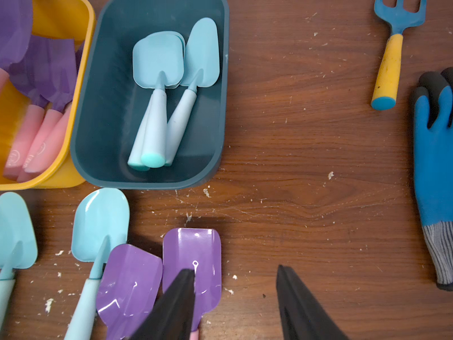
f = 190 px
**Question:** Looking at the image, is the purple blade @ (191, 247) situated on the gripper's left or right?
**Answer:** Left

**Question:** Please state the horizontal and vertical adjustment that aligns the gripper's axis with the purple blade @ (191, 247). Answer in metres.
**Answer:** 0.048 m to the left and 0.086 m down

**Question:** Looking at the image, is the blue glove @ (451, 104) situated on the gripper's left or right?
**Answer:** Right

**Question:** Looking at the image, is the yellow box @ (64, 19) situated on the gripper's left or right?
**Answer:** Left

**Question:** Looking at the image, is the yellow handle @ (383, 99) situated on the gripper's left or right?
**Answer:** Right

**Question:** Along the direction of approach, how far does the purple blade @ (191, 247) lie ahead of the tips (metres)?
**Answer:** 0.100 m

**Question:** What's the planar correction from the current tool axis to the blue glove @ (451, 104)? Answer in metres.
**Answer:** 0.274 m to the right and 0.051 m up

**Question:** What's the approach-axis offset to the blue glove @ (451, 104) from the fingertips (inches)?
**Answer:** 7.4 in

